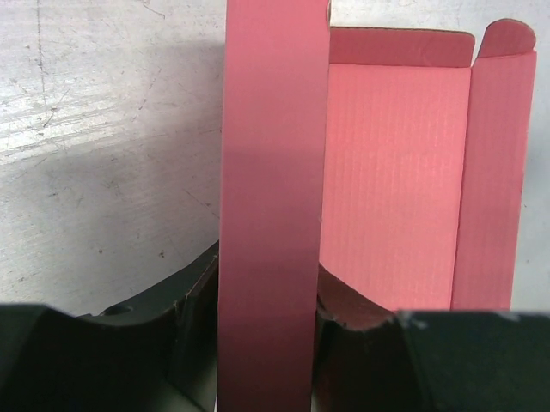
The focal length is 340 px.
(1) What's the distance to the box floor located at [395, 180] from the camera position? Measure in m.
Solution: 0.159 metres.
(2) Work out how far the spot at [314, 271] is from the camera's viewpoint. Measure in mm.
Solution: 75 millimetres.
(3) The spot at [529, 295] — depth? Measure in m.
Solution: 0.319 metres.
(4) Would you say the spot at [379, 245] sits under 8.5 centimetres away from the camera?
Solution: No.
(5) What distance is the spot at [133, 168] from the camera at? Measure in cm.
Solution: 13.2 centimetres.
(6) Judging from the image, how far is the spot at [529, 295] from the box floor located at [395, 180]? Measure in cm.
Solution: 26.4 centimetres.
